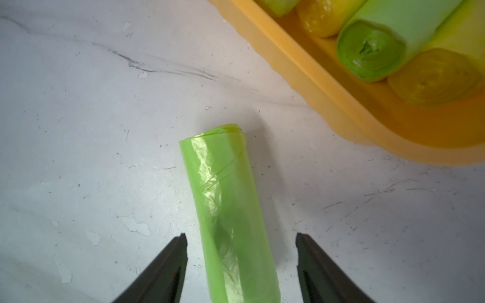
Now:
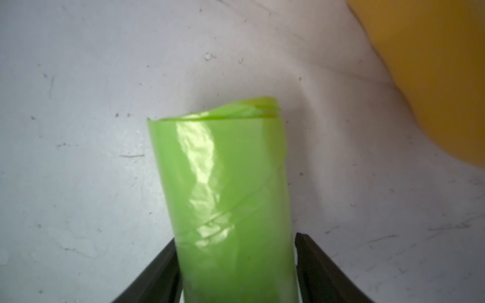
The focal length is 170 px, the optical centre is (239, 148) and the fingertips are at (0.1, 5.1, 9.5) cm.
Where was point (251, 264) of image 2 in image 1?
[228, 201]
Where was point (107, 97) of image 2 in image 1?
[156, 136]
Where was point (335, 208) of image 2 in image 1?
[295, 187]
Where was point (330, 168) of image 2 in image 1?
[286, 161]
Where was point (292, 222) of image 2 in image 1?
[269, 199]
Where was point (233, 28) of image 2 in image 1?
[219, 91]
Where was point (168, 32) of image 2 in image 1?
[185, 98]
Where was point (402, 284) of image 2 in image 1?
[355, 239]
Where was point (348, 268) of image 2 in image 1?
[312, 229]
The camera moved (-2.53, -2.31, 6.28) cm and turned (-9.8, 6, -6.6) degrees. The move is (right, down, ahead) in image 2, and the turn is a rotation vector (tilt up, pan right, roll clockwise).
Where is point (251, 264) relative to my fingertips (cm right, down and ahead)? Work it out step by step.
Match in image 1: (228, 201)
Lens distortion: small
With the camera's turn undone = (228, 201) rotated by (9.8, -6, 6.6) degrees = (206, 168)
Parallax in y = 168 - 264 = -96 px
Pixels from centre = 168 - 148 = 20 px
Depth = (focal length * move down - pixels from centre * move ahead) / parallax = (170 * (-2.31) - 20 * 6.28) / (-96) = (-392.7 - 125.6) / (-96) = -518.3 / (-96) = 5.4 cm
Right of the camera ~ 0.4 cm
Down from the camera ~ 3.4 cm
Offset = (right, down, depth) - fingertips = (0.4, 3.4, 5.4) - (0.1, 5.1, 9.5) = (0.3, -1.7, -4.1) cm
If I closed now, would that point be between the fingertips? no
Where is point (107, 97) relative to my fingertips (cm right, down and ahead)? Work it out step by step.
Match in image 1: (156, 136)
Lens distortion: small
With the camera's turn undone = (156, 136) rotated by (9.8, -6, 6.6) degrees = (133, 93)
Parallax in x = 133 - 107 = 26 px
Pixels from centre = 133 - 239 = -106 px
Depth = (focal length * move right - pixels from centre * move ahead) / parallax = (170 * (-2.53) - (-106) * 6.28) / 26 = (-430.1 - (-665.68)) / 26 = 235.58 / 26 = 9.1 cm
Right of the camera = (x - centre x) * depth / focal length = (107 - 239) * 9.1 / 170 = -7.1 cm
Down from the camera = (y - centre y) * depth / focal length = (97 - 148) * 9.1 / 170 = -2.7 cm
Offset = (right, down, depth) - fingertips = (-7.1, -2.7, 9.1) - (0.1, 5.1, 9.5) = (-7.2, -7.8, -0.4) cm
If I closed now, would that point be between the fingertips? no
